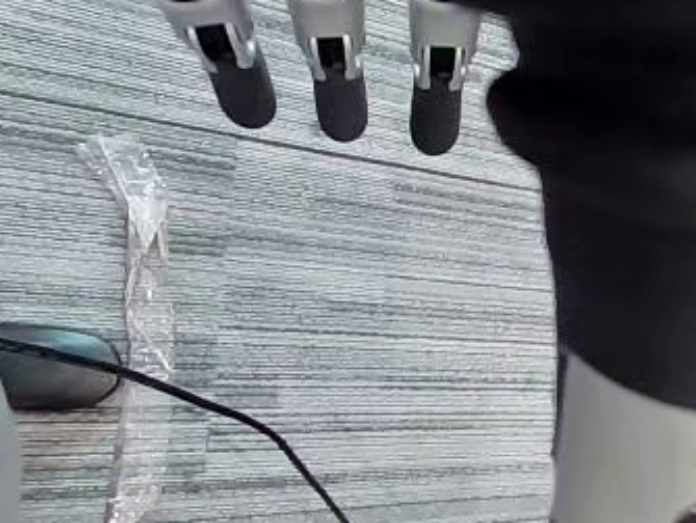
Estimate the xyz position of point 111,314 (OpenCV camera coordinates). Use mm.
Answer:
(-204, 46, 584)

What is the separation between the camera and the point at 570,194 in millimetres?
59

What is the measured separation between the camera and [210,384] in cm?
60.5

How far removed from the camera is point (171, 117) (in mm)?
603

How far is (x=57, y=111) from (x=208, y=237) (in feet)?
0.532

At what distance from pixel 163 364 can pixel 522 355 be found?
37.6cm

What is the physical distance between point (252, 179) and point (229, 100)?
45.6 cm

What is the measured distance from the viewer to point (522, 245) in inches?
27.54

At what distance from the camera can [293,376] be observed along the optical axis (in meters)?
0.627

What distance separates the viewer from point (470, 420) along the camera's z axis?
2.217 ft

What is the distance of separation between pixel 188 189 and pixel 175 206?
1.9 cm

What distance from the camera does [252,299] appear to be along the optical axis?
2.032 feet

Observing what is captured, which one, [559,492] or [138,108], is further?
[138,108]

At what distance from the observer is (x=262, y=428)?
61.6 cm

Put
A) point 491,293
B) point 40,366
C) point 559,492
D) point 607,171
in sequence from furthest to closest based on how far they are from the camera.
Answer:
point 491,293, point 40,366, point 559,492, point 607,171

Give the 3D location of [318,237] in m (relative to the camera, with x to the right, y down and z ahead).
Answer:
(-0.029, -0.024, 0.638)

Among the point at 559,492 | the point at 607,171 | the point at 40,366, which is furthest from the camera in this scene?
the point at 40,366

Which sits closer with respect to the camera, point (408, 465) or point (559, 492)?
point (559, 492)

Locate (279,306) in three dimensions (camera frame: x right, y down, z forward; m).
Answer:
(-0.066, 0.044, 0.626)

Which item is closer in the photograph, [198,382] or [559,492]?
[559,492]

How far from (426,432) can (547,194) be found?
2.064ft

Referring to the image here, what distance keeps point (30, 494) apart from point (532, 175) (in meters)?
0.572

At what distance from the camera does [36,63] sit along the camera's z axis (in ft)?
1.888
